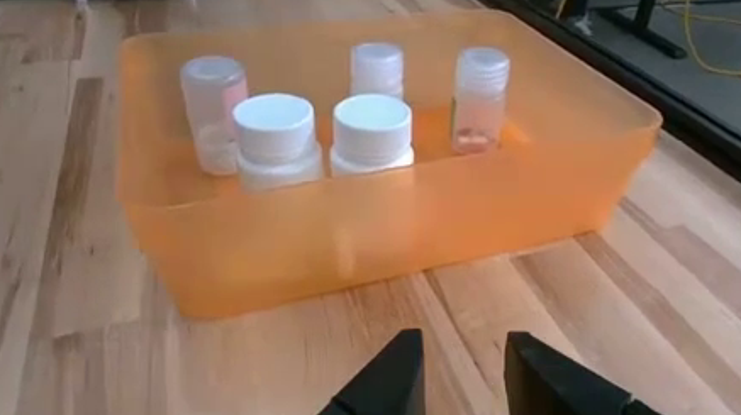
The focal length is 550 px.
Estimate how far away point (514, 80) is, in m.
0.382
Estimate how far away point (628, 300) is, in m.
0.269
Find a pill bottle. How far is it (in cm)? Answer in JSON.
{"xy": [280, 160], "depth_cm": 24.2}
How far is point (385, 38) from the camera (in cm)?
36.9
